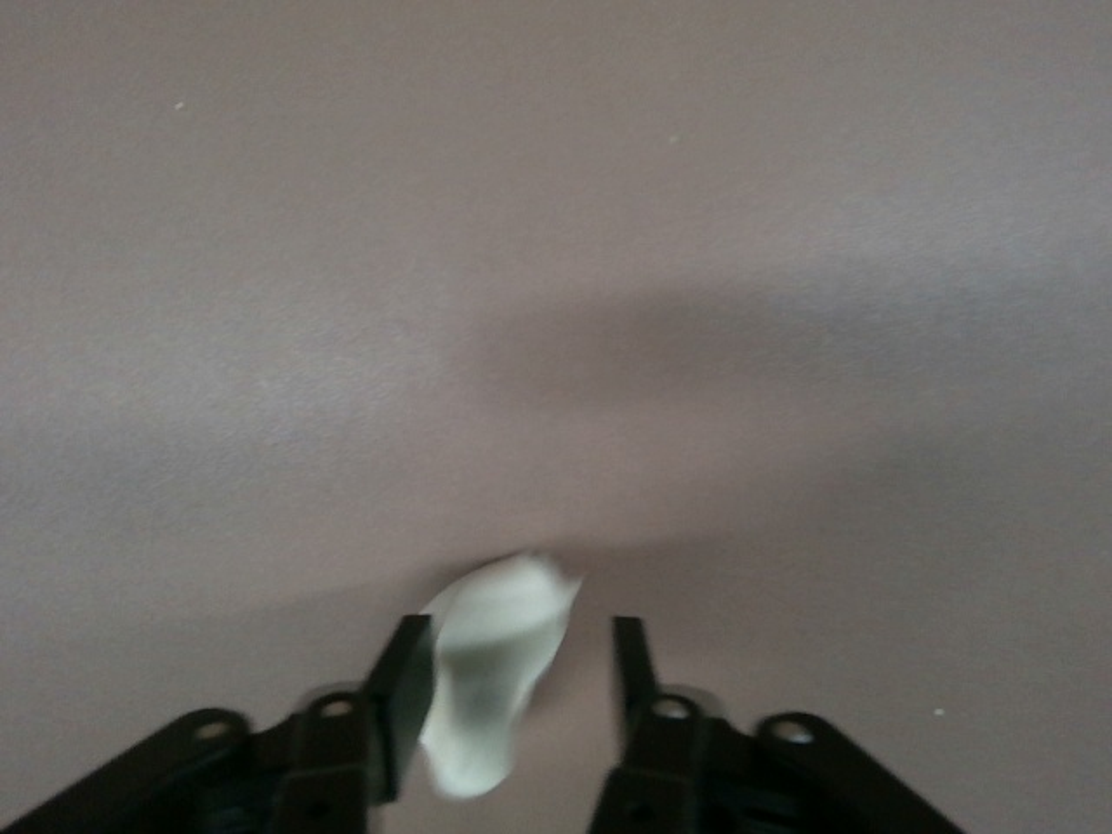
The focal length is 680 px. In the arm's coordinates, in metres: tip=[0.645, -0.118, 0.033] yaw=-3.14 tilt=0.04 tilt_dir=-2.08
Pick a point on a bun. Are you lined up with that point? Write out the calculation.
Bun: pixel (494, 669)
Where the gripper would land: (522, 650)
Error right in the picture: about -0.008 m
Error up in the picture: about -0.004 m
Picture right, in the arm's axes = (cos(yaw), sin(yaw)) = (cos(-3.14), sin(-3.14)) = (-1.000, -0.002)
Picture up, in the arm's axes = (-sin(yaw), cos(yaw)) = (0.002, -1.000)
Move = error right * picture right + error up * picture up = -0.008 * (-1.000, -0.002) + (-0.004) * (0.002, -1.000) = (0.008, 0.004) m
Target = tip + move = (0.645, -0.118) + (0.008, 0.004) = (0.653, -0.114) m
Length of the move = sqrt(0.008^2 + 0.004^2) = 0.009 m
Lined up (within 0.02 m)? 0.009 < 0.02, so yes
